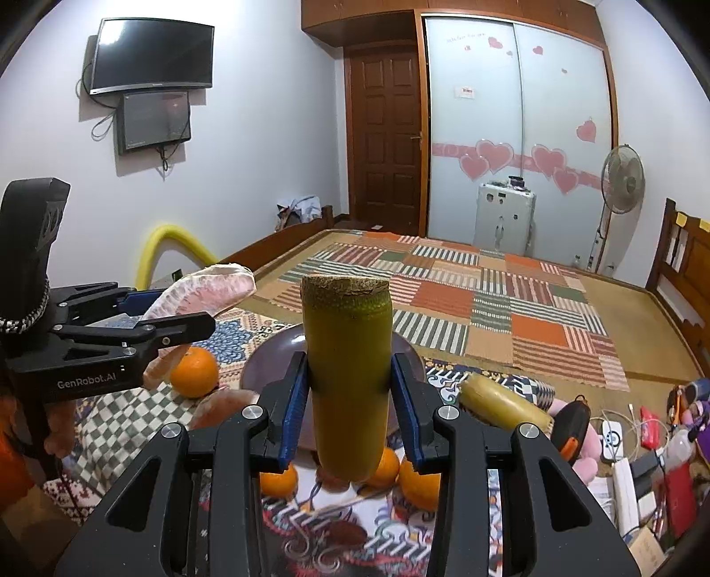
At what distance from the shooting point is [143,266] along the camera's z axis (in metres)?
1.053

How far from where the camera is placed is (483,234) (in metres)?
1.569

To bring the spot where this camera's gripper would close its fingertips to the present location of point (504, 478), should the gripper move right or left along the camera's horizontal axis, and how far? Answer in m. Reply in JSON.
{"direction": "right", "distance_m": 0.046}

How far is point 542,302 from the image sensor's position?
75.0 cm

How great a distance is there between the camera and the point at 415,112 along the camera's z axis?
2148mm

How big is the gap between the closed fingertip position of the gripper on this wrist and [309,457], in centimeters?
13.8

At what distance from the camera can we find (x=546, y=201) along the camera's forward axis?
59.63 inches

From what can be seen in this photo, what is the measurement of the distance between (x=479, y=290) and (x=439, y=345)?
345mm

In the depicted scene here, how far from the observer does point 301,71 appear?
1754 mm

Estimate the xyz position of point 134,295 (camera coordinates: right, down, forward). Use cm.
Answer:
(-15.9, 0.0, 16.1)

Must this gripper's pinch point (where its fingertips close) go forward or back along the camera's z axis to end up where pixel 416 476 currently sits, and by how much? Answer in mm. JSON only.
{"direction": "forward", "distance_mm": 22}

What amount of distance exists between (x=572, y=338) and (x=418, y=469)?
811 millimetres

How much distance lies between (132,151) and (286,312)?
106.5 cm

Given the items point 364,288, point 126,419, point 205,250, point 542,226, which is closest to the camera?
point 364,288

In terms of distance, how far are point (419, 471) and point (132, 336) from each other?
0.143 meters

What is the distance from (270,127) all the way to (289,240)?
114.2 cm

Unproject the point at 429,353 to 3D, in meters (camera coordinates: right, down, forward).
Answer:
(0.188, 0.132, 0.595)

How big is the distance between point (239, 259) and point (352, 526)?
35.71 inches

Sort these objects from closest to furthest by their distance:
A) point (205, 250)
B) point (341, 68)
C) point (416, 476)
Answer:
point (416, 476) < point (205, 250) < point (341, 68)

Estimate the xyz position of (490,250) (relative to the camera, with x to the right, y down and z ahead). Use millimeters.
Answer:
(668, -205, 1149)

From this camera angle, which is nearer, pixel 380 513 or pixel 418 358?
pixel 380 513

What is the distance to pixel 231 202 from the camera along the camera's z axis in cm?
154.6

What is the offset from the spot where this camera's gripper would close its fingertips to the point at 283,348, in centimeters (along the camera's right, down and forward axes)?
(-7.8, 2.8, 19.4)

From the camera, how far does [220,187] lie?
1.434 meters

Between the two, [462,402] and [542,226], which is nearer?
[462,402]

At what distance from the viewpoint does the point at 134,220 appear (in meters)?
0.975

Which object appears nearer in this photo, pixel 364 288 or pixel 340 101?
pixel 364 288
